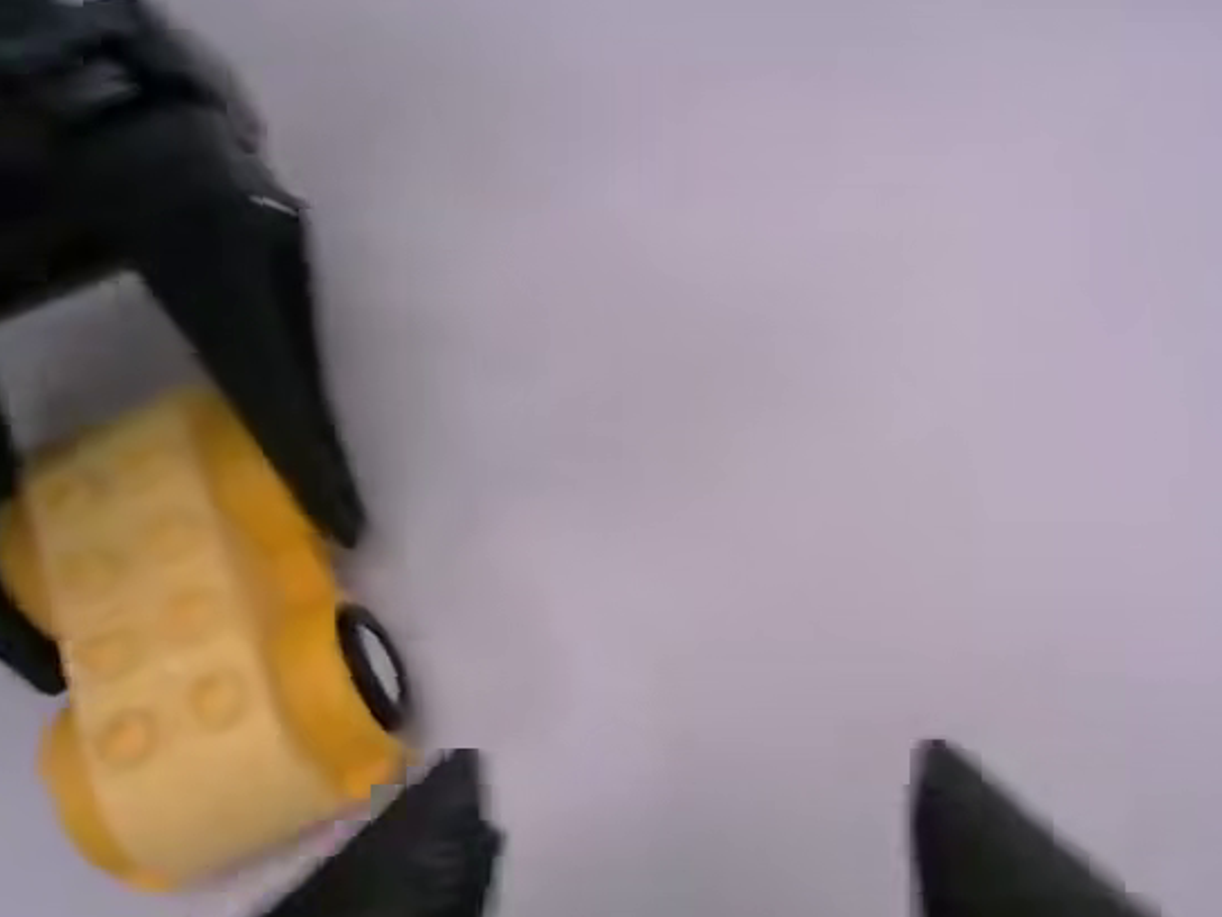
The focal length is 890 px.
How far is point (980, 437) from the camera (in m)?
0.225
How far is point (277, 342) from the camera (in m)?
0.160
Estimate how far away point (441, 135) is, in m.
0.251
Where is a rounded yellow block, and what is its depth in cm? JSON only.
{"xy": [216, 731], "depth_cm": 15.2}
